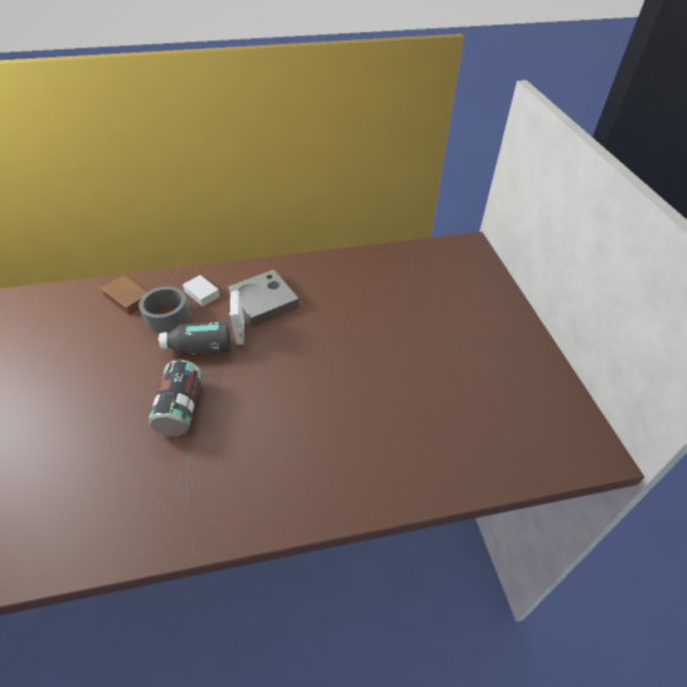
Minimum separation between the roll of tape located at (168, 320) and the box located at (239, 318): 0.10 meters
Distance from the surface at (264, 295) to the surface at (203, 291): 0.14 meters
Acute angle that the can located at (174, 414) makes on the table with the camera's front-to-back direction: 0 degrees
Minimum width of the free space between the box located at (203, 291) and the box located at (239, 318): 0.09 meters
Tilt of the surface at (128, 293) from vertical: 90 degrees
